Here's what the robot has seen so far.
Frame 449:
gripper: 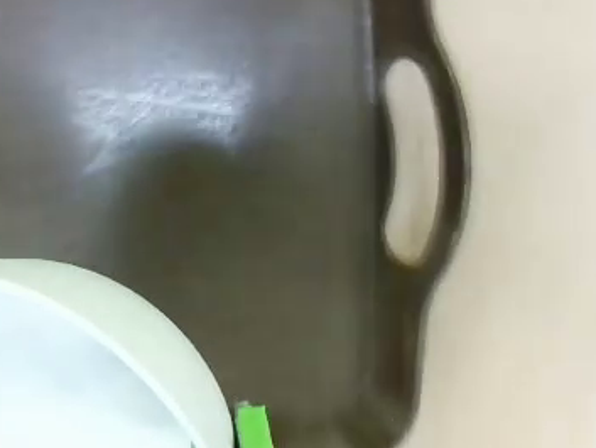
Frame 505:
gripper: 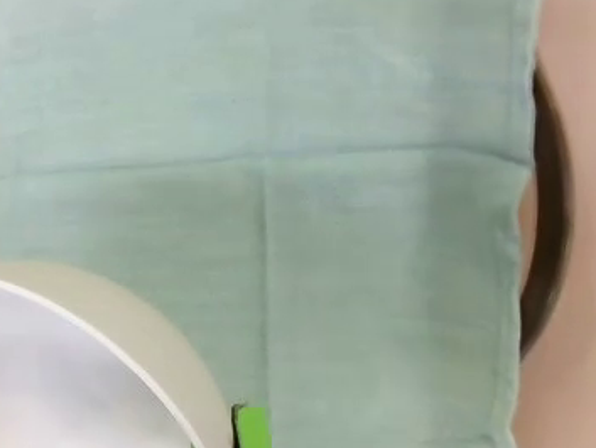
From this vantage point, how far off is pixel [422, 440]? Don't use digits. Twenty-four centimetres
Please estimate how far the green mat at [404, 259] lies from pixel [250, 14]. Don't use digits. Eleven centimetres
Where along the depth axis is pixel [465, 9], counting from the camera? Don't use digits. Twenty centimetres
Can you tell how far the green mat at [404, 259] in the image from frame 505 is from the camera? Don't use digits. Twenty-three centimetres
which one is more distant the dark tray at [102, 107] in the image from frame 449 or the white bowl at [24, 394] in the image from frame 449 The dark tray
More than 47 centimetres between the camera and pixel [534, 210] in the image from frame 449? No
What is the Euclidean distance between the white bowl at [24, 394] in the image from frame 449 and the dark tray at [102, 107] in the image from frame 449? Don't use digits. Fourteen centimetres
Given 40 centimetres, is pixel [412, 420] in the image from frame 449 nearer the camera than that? Yes
